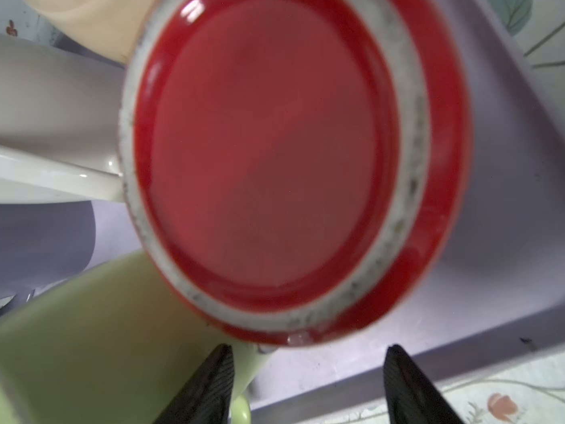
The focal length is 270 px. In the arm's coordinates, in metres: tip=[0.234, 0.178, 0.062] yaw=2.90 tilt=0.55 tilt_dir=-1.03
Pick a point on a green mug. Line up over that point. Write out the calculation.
Green mug: at (64, 379)
Spot straight below the gripper: (343, 303)
Offset right in the picture ≈ -0.051 m
Offset up in the picture ≈ 0.009 m, ignoring height (the point only appears below the landing spot because of the viewpoint)
Picture right, in the arm's axes = (cos(yaw), sin(yaw)) = (cos(2.90), sin(2.90)) = (-0.971, 0.239)
Picture up, in the arm's axes = (-sin(yaw), cos(yaw)) = (-0.239, -0.971)
Move = offset right · picture right + offset up · picture up = -0.051 · (-0.971, 0.239) + 0.009 · (-0.239, -0.971) = (0.047, -0.021) m
New position = tip + move = (0.234, 0.178) + (0.047, -0.021) = (0.281, 0.157) m
Length of the move = √(0.047² + (-0.021)²) = 0.051 m
Lined up to begin with (within 0.02 m)? 0.051 ≥ 0.02, so no
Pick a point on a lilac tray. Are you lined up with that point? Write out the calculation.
Lilac tray: at (531, 278)
Spot straight below the gripper: (343, 303)
Offset right in the picture ≈ 0.077 m
Offset up in the picture ≈ 0.020 m
Picture right, in the arm's axes = (cos(yaw), sin(yaw)) = (cos(2.90), sin(2.90)) = (-0.971, 0.239)
Picture up, in the arm's axes = (-sin(yaw), cos(yaw)) = (-0.239, -0.971)
Move = offset right · picture right + offset up · picture up = 0.077 · (-0.971, 0.239) + 0.020 · (-0.239, -0.971) = (-0.080, -0.001) m
New position = tip + move = (0.234, 0.178) + (-0.080, -0.001) = (0.154, 0.177) m
Length of the move = √((-0.080)² + (-0.001)²) = 0.080 m
Lined up (within 0.02 m)? 0.080 ≥ 0.02, so no
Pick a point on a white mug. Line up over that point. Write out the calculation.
White mug: at (27, 99)
Spot straight below the gripper: (343, 303)
Offset right in the picture ≈ -0.127 m
Offset up in the picture ≈ 0.091 m
Picture right, in the arm's axes = (cos(yaw), sin(yaw)) = (cos(2.90), sin(2.90)) = (-0.971, 0.239)
Picture up, in the arm's axes = (-sin(yaw), cos(yaw)) = (-0.239, -0.971)
Move = offset right · picture right + offset up · picture up = -0.127 · (-0.971, 0.239) + 0.091 · (-0.239, -0.971) = (0.102, -0.119) m
New position = tip + move = (0.234, 0.178) + (0.102, -0.119) = (0.336, 0.059) m
Length of the move = √(0.102² + (-0.119)²) = 0.157 m
Lined up to begin with (within 0.02 m)? 0.157 ≥ 0.02, so no
